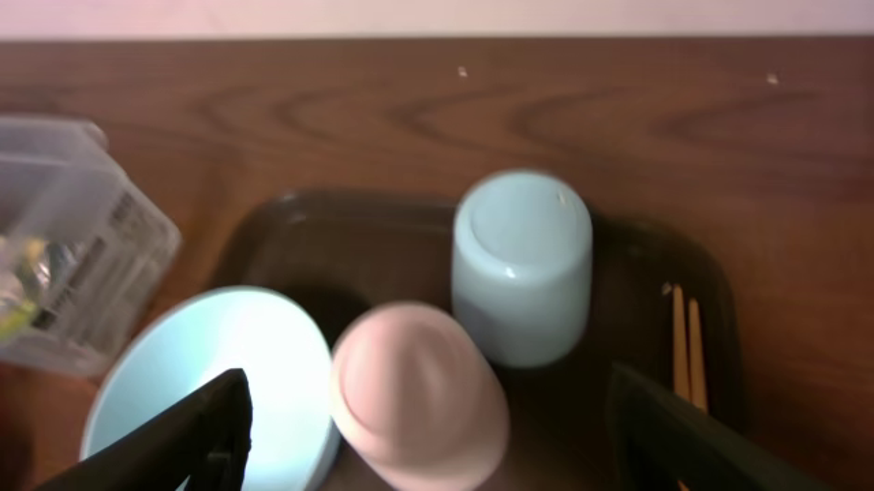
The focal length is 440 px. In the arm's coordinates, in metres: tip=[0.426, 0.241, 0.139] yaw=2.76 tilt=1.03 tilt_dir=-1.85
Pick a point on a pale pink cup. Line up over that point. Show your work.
Pale pink cup: pixel (417, 394)
Going straight down, the gripper lands at: (465, 452)
Error right in the image ~ -0.016 m
Error up in the image ~ 0.018 m
Image right, in the arm's axes = (cos(yaw), sin(yaw)) = (cos(2.76), sin(2.76)) = (-0.928, 0.372)
Image up, in the arm's axes = (-sin(yaw), cos(yaw)) = (-0.372, -0.928)
Move = error right * image right + error up * image up = -0.016 * (-0.928, 0.372) + 0.018 * (-0.372, -0.928) = (0.008, -0.023) m
Target = tip + move = (0.426, 0.241) + (0.008, -0.023) = (0.434, 0.218) m
Distance to move = sqrt(0.008**2 + (-0.023)**2) = 0.024 m
Lined up before moving (within 0.02 m)? 0.024 >= 0.02, so no
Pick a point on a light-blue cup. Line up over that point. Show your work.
Light-blue cup: pixel (523, 220)
Going straight down, the gripper lands at: (465, 452)
Error right in the image ~ 0.027 m
Error up in the image ~ 0.087 m
Image right, in the arm's axes = (cos(yaw), sin(yaw)) = (cos(2.76), sin(2.76)) = (-0.928, 0.372)
Image up, in the arm's axes = (-sin(yaw), cos(yaw)) = (-0.372, -0.928)
Move = error right * image right + error up * image up = 0.027 * (-0.928, 0.372) + 0.087 * (-0.372, -0.928) = (-0.057, -0.071) m
Target = tip + move = (0.426, 0.241) + (-0.057, -0.071) = (0.369, 0.170) m
Distance to move = sqrt((-0.057)**2 + (-0.071)**2) = 0.091 m
Lined up before moving (within 0.02 m)? 0.091 >= 0.02, so no
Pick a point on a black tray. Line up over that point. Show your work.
Black tray: pixel (347, 250)
Going straight down, the gripper lands at: (465, 452)
Error right in the image ~ -0.082 m
Error up in the image ~ 0.135 m
Image right, in the arm's axes = (cos(yaw), sin(yaw)) = (cos(2.76), sin(2.76)) = (-0.928, 0.372)
Image up, in the arm's axes = (-sin(yaw), cos(yaw)) = (-0.372, -0.928)
Move = error right * image right + error up * image up = -0.082 * (-0.928, 0.372) + 0.135 * (-0.372, -0.928) = (0.026, -0.156) m
Target = tip + move = (0.426, 0.241) + (0.026, -0.156) = (0.452, 0.085) m
Distance to move = sqrt(0.026**2 + (-0.156)**2) = 0.158 m
Lined up before moving (within 0.02 m)? 0.158 >= 0.02, so no
